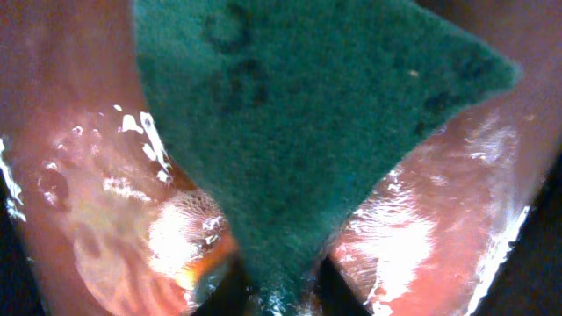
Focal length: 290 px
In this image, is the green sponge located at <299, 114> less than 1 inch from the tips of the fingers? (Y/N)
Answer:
N
